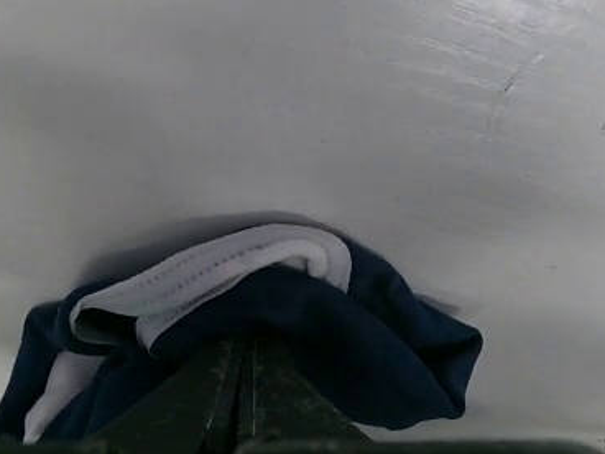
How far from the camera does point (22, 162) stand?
105 millimetres

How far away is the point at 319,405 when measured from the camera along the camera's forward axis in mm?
90

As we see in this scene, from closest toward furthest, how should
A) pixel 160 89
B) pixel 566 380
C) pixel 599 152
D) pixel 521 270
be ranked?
1. pixel 160 89
2. pixel 599 152
3. pixel 521 270
4. pixel 566 380

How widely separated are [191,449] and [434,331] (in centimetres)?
8.7

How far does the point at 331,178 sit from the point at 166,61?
37 mm

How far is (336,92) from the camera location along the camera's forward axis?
103 millimetres

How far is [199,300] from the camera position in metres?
0.124

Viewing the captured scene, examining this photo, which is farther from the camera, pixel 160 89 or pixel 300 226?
pixel 300 226

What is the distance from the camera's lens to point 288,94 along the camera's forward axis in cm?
10.1

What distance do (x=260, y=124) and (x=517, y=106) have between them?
43 mm

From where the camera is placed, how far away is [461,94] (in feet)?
0.347

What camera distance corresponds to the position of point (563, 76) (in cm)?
10.5

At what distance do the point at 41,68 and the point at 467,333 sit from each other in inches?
4.31

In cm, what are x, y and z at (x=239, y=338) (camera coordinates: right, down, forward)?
(-1.2, 2.2, 12.4)

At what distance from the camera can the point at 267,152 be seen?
0.110 metres

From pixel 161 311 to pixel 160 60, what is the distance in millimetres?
51

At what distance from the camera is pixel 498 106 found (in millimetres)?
108

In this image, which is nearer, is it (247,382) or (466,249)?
(247,382)

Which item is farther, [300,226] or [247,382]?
[300,226]

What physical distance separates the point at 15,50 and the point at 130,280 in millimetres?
48

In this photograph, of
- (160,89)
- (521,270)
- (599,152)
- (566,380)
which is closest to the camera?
(160,89)

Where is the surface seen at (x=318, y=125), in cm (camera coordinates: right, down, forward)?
(0.2, -1.7, 10.7)

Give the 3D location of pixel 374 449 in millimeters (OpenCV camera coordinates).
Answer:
(4, 12, 34)
